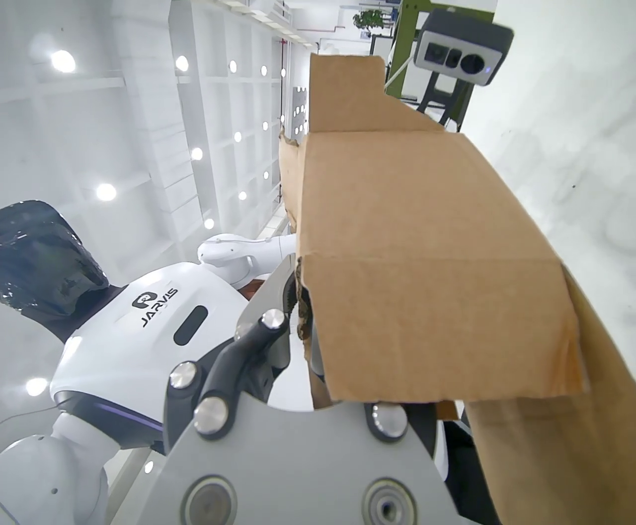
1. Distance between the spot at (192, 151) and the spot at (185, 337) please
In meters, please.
Around 5.11 m, point to point.
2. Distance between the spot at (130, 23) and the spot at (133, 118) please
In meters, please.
Around 1.31 m, point to point.
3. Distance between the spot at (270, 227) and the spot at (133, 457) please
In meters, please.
Around 5.23 m, point to point.
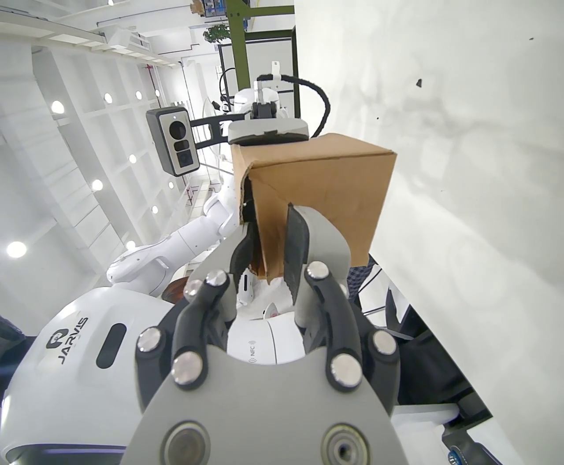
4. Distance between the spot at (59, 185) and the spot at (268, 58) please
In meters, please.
Around 4.19 m, point to point.
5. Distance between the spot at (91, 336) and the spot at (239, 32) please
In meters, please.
Around 1.00 m, point to point.
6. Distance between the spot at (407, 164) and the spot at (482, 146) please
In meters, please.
Around 0.09 m, point to point.
